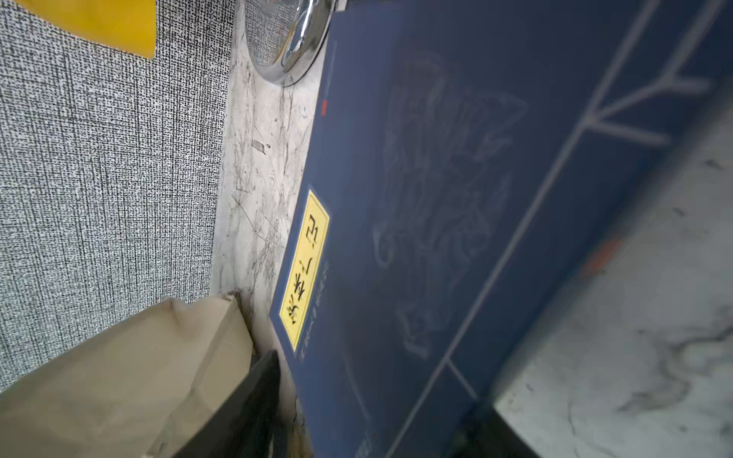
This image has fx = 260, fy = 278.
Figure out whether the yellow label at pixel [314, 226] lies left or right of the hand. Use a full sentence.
Relative to the end effector, the yellow label falls on the left.
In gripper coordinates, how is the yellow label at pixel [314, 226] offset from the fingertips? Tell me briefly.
It's 0.024 m left, 0.026 m up and 0.058 m forward.
